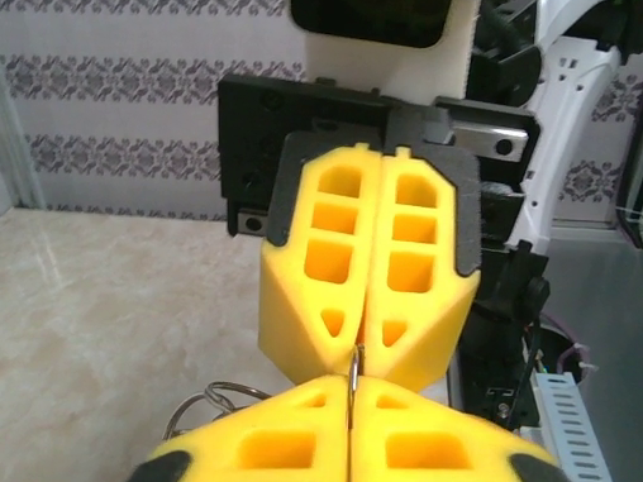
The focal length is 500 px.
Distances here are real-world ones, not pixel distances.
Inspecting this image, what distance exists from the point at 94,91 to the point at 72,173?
167mm

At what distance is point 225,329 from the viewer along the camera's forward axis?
590 mm

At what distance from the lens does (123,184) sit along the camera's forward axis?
88.5cm

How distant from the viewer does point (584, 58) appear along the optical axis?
407 millimetres

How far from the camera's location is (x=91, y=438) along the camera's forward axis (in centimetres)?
47.0

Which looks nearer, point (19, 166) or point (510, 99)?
point (510, 99)

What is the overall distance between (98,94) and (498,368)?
718 millimetres

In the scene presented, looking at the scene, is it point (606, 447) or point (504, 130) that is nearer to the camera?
point (504, 130)

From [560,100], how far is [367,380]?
1.355 ft

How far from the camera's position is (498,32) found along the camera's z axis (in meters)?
0.252

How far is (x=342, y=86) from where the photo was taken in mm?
161

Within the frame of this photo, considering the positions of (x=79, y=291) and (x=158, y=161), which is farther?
(x=158, y=161)

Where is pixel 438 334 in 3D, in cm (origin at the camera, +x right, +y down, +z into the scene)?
(2.6, 2.0, 10.9)

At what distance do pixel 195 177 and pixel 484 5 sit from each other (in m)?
0.671

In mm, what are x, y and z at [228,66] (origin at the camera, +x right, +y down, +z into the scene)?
(-139, -263, 746)

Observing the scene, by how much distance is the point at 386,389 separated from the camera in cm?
8.5

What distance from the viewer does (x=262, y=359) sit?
0.548 meters

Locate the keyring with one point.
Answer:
(355, 368)
